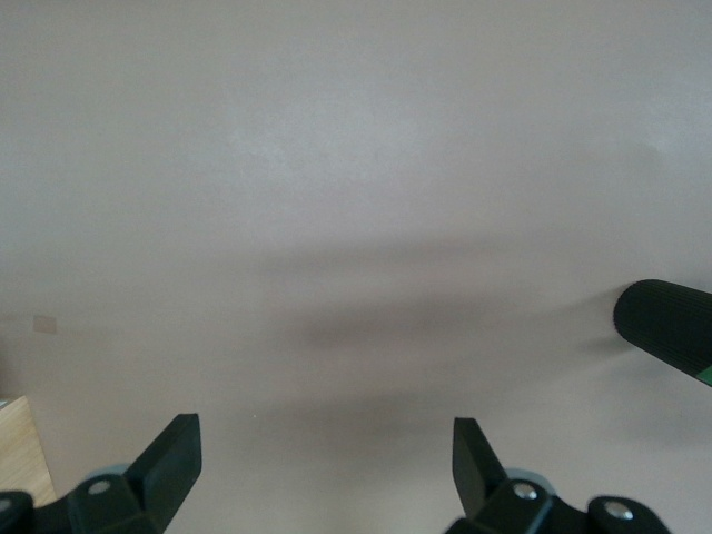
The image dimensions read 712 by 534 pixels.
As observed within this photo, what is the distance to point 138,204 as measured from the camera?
54.0 cm

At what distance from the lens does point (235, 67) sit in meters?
0.515

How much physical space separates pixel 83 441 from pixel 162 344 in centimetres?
18.6

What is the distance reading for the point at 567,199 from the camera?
558 mm

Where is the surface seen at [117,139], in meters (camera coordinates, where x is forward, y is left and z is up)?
(0.525, 0.297, 0.159)

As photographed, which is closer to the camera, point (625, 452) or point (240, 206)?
point (240, 206)

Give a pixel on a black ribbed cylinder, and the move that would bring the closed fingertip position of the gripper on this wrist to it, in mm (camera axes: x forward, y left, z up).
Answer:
[666,325], offset (330, -368, -6)

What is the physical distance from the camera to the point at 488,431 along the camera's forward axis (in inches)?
24.11

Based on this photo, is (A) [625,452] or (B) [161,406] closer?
(B) [161,406]

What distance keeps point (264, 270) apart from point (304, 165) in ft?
0.475

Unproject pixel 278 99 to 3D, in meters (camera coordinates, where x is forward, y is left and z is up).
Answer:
(0.523, 0.098, 0.207)

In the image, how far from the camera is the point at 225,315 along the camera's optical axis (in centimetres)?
56.9

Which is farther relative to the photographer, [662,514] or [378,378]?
[662,514]

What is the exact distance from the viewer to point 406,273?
567mm

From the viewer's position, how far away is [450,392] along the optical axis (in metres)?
0.599

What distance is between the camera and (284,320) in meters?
0.573

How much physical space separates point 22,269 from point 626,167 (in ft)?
2.596

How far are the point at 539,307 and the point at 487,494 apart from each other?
51.4cm
